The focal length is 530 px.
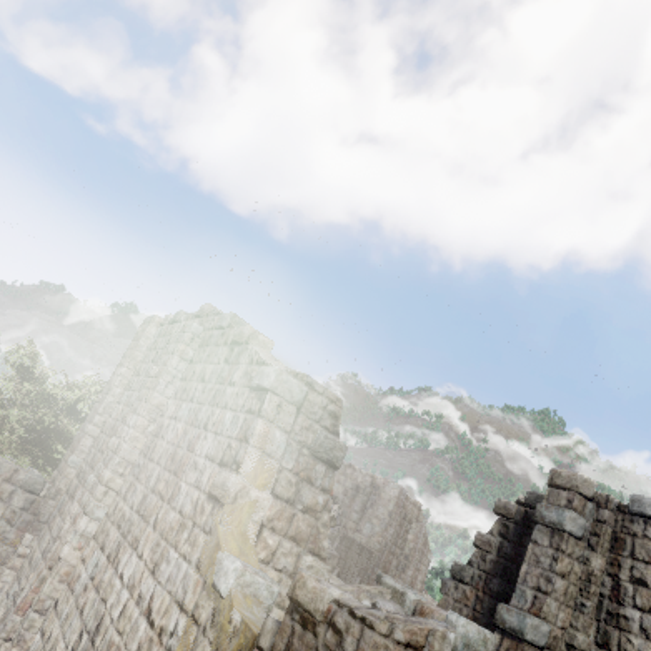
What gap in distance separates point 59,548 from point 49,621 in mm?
1340

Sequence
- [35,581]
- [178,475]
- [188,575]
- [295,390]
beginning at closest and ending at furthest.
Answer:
[188,575] < [295,390] < [178,475] < [35,581]

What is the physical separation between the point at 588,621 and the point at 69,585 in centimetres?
1121

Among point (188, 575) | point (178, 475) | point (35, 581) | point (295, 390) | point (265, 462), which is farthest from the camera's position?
point (35, 581)

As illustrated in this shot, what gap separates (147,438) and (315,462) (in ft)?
16.3

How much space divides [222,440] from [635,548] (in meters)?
9.78

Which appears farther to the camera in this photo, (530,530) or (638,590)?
(530,530)

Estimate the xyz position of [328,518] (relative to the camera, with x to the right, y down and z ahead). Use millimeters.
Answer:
(-46, 3373, 10097)

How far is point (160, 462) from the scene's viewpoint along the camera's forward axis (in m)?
11.4

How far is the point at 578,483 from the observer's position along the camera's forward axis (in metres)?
13.9

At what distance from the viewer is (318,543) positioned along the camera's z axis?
32.7ft

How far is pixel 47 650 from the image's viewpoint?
10705 millimetres

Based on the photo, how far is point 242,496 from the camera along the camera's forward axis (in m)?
8.54

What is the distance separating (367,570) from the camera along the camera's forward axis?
28.1 metres

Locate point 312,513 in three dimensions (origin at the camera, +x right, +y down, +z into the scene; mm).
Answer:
(-334, 3238, 9905)

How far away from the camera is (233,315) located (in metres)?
12.9

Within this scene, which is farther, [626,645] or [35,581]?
[626,645]

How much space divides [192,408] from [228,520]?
3.80m

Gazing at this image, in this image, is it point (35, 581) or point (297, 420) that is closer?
point (297, 420)

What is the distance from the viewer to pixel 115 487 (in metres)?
12.4

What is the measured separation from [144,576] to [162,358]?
19.7ft

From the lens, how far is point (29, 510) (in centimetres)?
1597

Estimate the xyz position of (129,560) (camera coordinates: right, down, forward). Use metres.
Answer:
(-3.66, 4.22, 10.06)
